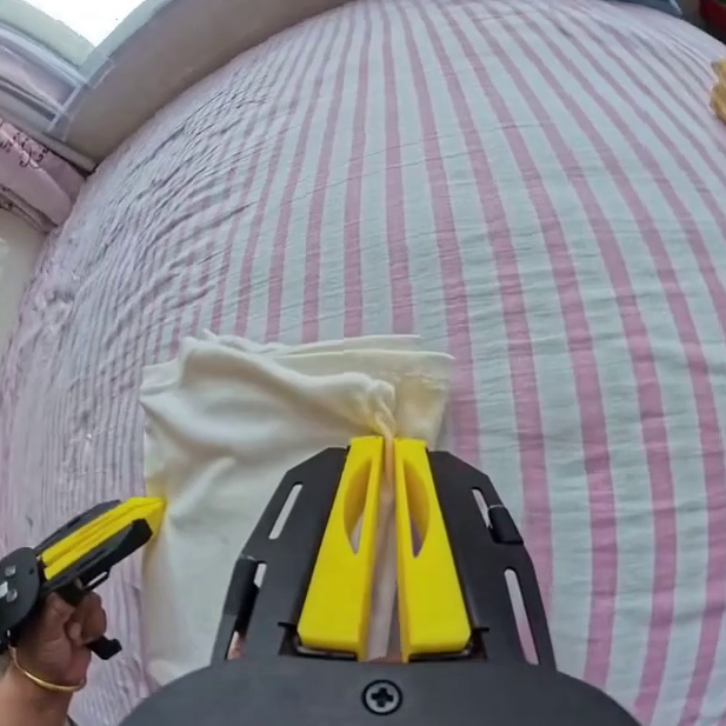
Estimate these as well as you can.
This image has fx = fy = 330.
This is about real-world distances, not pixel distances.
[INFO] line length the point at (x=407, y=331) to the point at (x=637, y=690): 260 mm
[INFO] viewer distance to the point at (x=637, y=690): 73 mm
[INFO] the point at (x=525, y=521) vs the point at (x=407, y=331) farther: the point at (x=407, y=331)
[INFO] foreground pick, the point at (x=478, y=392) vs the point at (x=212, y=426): the point at (x=478, y=392)
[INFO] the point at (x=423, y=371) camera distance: 184 mm
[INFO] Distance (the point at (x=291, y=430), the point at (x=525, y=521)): 149 mm
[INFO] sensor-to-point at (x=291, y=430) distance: 202 mm
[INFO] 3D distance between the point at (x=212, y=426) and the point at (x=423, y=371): 158 mm
